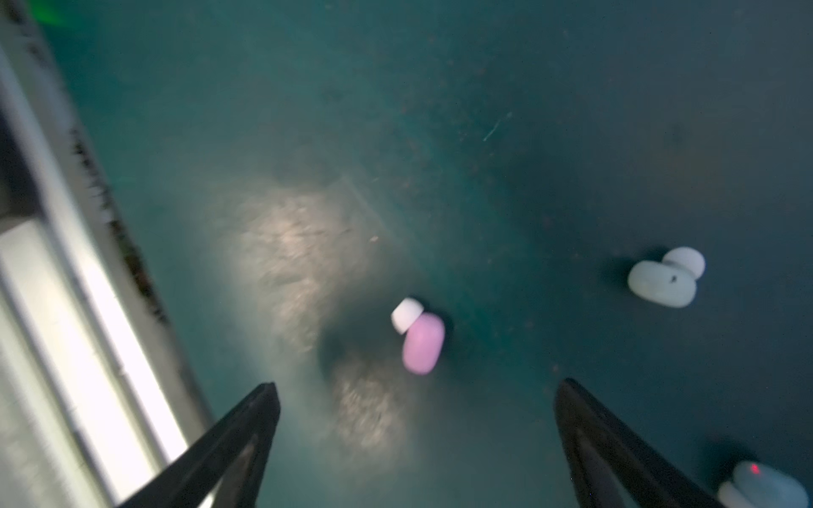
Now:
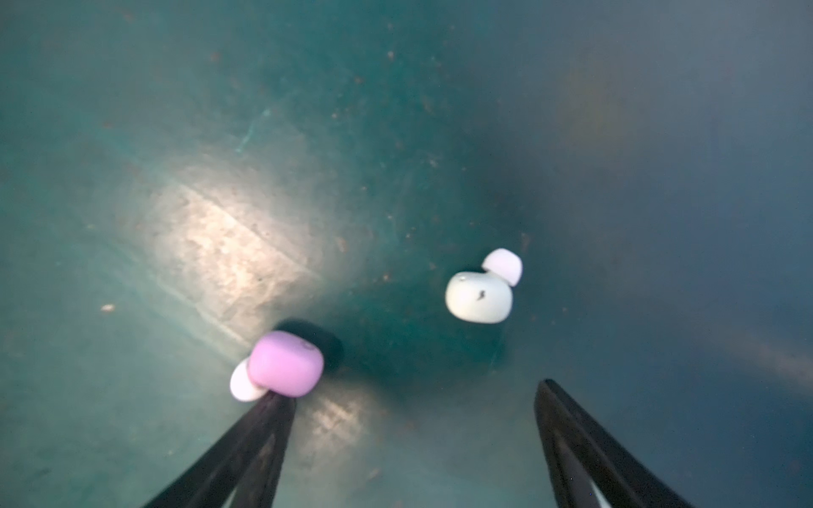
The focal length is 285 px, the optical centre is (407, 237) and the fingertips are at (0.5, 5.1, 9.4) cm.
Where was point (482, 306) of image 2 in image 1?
[671, 288]
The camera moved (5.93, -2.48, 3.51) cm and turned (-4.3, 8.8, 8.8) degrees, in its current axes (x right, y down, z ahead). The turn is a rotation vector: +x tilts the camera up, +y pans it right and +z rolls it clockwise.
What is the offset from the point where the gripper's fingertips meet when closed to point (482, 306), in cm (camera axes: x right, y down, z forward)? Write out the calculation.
Match in image 1: (671, 288)
Lens distortion: small
Without the rotation = (671, 288) rotated by (4.3, -8.8, -8.8) degrees = (601, 229)
Shift in x = 601 − 482 = 119 px
Pixels from centre = 601 − 407 = 194 px
Depth = (focal length × move right − pixels from centre × move ahead) / shift = (285 × 5.93 − 194 × 3.51) / 119 = (1690.05 − 680.94) / 119 = 1009.11 / 119 = 8.5 cm
Right of the camera ≈ 2.2 cm
Down from the camera ≈ 1.9 cm
From the fingertips = (right, down, depth) − fingertips = (2.2, 1.9, 8.5) − (0.5, 5.1, 9.4) = (1.7, -3.2, -0.9) cm
Would closing now pinch that exact spot? no
